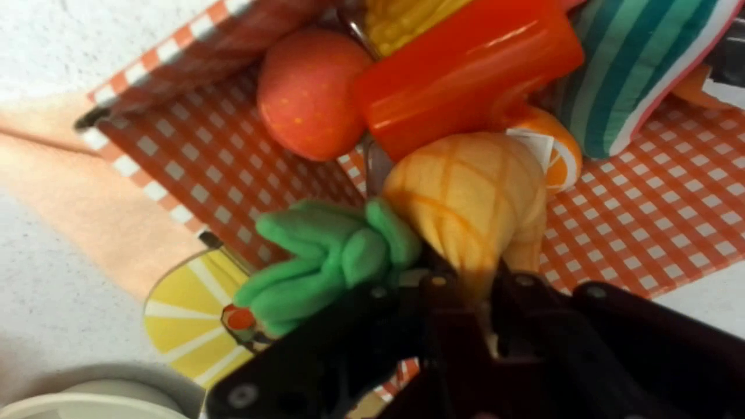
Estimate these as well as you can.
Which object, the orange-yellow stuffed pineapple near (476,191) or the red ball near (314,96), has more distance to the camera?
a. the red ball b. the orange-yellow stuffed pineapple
a
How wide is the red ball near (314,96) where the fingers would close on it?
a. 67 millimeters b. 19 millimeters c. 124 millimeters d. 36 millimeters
d
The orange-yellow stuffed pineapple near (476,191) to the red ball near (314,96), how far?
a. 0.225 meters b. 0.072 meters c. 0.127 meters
b
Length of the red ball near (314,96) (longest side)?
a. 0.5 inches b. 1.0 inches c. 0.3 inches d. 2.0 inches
d
